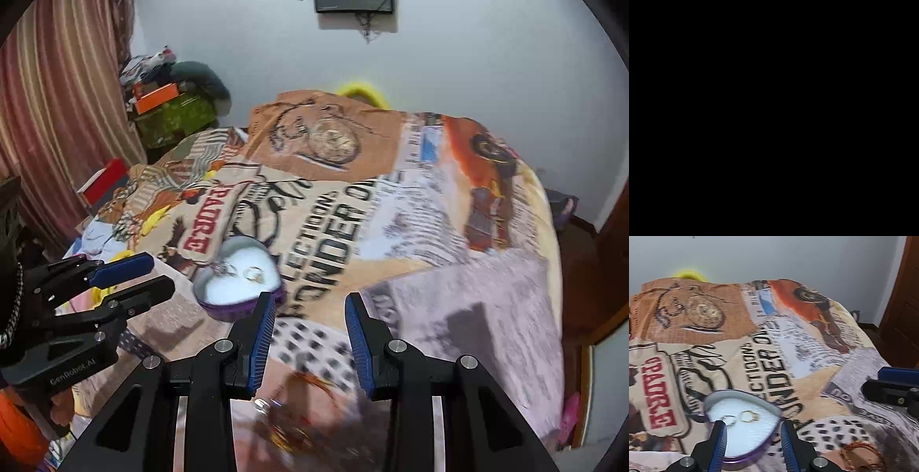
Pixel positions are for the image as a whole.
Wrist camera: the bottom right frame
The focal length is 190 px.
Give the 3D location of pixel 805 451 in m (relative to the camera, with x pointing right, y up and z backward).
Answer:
(0.016, -0.046, -0.081)

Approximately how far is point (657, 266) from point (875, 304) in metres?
2.198

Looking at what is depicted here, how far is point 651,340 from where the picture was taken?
0.405 meters

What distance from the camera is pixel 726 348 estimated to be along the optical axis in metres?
0.415

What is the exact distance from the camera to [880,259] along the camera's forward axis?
1620 millimetres

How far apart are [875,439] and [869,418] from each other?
38mm

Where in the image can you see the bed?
(816, 352)

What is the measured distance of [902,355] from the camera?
67.24 inches

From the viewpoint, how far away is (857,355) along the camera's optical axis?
1.383ft

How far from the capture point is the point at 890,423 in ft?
0.763

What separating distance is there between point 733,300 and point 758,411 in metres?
0.546

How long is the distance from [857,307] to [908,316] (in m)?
0.604

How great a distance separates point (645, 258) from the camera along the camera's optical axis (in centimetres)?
97.6

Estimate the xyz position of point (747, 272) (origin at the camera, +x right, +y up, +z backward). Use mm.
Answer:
(-188, 627, -1350)

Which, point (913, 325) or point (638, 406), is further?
point (913, 325)

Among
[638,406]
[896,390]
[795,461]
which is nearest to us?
[795,461]

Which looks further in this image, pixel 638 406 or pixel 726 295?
pixel 726 295

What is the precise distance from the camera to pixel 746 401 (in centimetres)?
24.6
